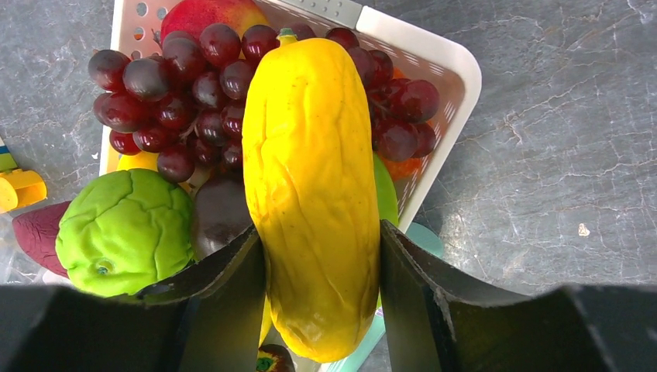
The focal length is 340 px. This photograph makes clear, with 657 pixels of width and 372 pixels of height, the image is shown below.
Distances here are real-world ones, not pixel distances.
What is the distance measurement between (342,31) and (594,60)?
0.509ft

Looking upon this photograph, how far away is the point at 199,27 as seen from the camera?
0.198m

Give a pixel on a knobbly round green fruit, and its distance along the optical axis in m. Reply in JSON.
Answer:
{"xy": [125, 228], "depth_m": 0.154}

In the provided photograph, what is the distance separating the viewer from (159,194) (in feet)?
0.575

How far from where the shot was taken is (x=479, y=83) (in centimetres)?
14.7

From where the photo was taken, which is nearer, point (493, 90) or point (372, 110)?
point (372, 110)

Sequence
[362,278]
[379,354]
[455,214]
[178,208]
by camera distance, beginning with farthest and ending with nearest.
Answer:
[379,354] → [455,214] → [178,208] → [362,278]

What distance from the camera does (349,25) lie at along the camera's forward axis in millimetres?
156

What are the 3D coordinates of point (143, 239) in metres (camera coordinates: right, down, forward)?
(-0.087, 0.025, 0.158)

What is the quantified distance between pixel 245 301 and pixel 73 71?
0.363 m

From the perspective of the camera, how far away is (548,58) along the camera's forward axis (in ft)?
0.668

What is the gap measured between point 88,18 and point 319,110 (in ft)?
1.071

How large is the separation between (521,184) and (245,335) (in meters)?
0.210

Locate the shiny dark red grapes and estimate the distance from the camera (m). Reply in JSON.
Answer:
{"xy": [155, 86], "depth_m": 0.159}

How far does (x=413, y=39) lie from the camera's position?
0.490 ft

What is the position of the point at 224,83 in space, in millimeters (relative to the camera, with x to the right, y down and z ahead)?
(-51, -52, 167)

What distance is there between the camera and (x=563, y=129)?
0.695 feet

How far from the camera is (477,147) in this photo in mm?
232

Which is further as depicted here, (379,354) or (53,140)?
(53,140)
